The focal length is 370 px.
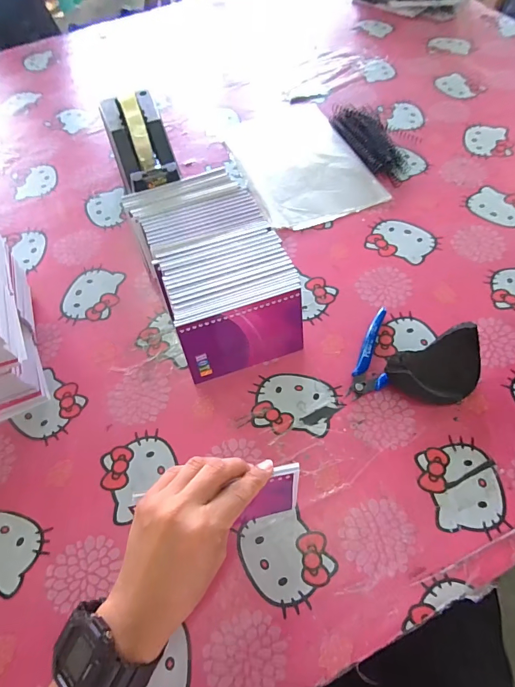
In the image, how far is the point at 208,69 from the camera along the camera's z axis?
2.654 feet

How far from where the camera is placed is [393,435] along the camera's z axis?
38.1cm

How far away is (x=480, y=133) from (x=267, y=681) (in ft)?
2.553

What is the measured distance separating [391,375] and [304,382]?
3.45 inches

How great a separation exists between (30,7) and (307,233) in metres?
1.388

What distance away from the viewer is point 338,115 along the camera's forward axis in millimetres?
653

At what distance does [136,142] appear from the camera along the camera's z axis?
19.05 inches

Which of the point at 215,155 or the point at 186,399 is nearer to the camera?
the point at 186,399

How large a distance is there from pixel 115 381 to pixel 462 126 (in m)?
0.671

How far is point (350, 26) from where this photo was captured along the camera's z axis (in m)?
0.880

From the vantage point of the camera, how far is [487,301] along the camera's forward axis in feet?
1.542

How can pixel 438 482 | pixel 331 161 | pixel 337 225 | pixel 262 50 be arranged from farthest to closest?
1. pixel 262 50
2. pixel 331 161
3. pixel 337 225
4. pixel 438 482

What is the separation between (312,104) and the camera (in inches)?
27.57

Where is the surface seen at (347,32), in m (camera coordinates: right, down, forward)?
(0.182, -0.641, 0.873)

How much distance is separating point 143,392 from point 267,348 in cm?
14.6

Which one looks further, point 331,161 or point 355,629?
point 331,161

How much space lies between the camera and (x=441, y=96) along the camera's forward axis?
712 mm

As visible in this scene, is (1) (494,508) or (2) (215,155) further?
(2) (215,155)

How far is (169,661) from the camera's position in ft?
0.903

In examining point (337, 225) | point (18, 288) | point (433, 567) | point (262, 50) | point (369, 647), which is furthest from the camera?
point (262, 50)

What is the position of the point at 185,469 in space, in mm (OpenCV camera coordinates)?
(-52, 91, 255)

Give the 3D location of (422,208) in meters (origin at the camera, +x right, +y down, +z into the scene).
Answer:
(0.224, -0.179, 0.553)

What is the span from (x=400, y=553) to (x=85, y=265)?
19.50 inches
